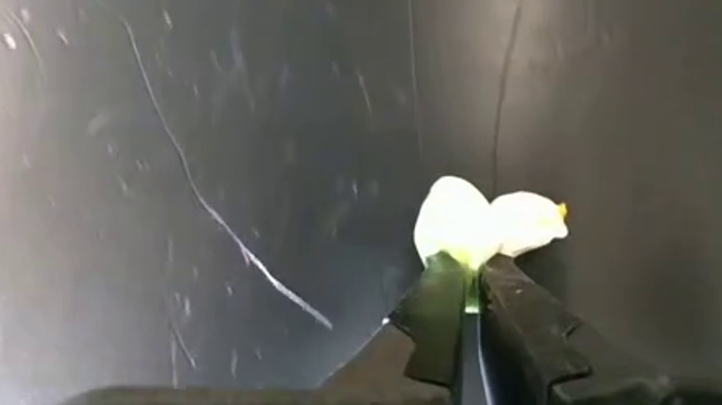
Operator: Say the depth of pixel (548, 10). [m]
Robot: ~0.120m
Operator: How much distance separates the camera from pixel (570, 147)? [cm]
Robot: ~11.8cm
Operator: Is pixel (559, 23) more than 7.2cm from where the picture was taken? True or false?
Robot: true
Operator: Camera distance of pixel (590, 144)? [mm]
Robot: ~117mm
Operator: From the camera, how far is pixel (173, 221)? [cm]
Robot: ~13.8cm
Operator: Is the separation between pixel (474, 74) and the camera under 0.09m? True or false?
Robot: false
